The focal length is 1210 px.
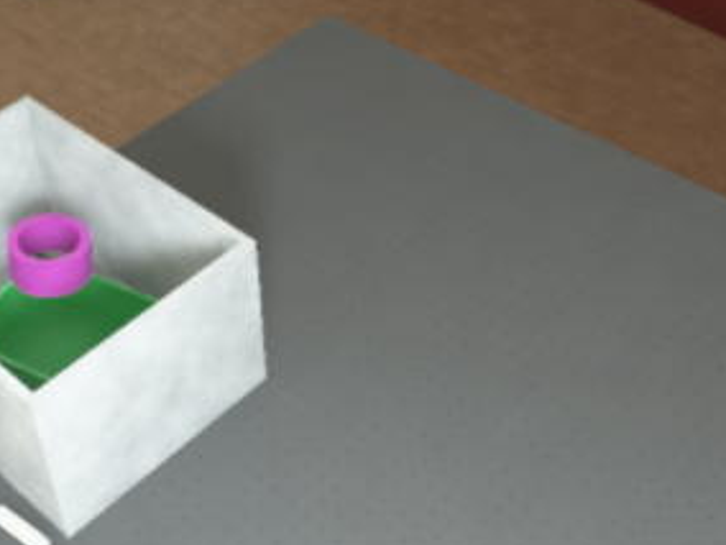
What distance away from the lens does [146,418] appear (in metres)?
1.268

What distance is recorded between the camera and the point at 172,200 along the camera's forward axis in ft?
4.333

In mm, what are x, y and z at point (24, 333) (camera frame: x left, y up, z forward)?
(418, -76, 1459)

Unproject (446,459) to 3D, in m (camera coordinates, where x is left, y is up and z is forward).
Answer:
(-0.088, -0.202, 1.344)

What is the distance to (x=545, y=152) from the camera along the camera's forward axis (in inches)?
67.71

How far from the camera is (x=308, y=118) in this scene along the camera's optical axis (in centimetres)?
177.6

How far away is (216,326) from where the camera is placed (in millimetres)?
1287

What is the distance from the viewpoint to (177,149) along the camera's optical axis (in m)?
1.726

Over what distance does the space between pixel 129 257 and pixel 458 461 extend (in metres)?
0.470

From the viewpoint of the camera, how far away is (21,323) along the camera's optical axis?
147.1cm

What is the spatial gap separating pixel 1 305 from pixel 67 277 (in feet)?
0.329

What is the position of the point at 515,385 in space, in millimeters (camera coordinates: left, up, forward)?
(-171, -128, 1421)

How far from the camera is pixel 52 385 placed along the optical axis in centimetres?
112.5

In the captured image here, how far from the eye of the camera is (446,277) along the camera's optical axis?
154.3 centimetres
